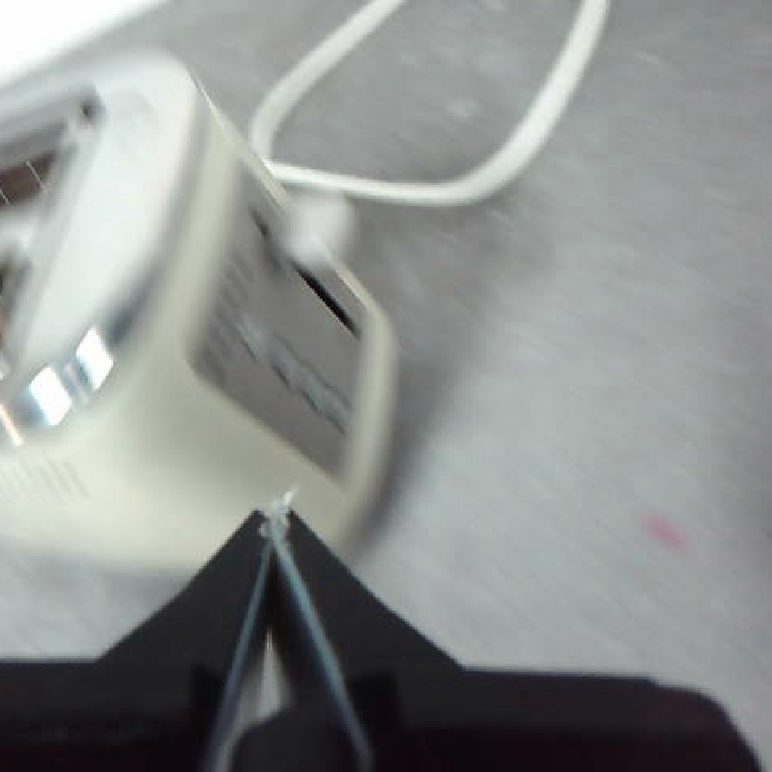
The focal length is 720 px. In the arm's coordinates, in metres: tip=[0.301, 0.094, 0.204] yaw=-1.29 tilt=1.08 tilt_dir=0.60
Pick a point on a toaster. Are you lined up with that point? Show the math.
Toaster: pixel (171, 373)
Where the gripper would land if it went straight down: (544, 719)
Offset right in the picture: about -0.058 m
Offset up in the picture: about 0.075 m
Picture right, in the arm's axes = (cos(yaw), sin(yaw)) = (cos(-1.29), sin(-1.29)) = (0.277, -0.961)
Picture up, in the arm's axes = (-sin(yaw), cos(yaw)) = (0.961, 0.277)
Move = offset right * picture right + offset up * picture up = -0.058 * (0.277, -0.961) + 0.075 * (0.961, 0.277) = (0.056, 0.077) m
Target = tip + move = (0.301, 0.094) + (0.056, 0.077) = (0.357, 0.171) m
Distance to move = sqrt(0.056^2 + 0.077^2) = 0.095 m
Lined up (within 0.02 m)? 0.095 >= 0.02, so no
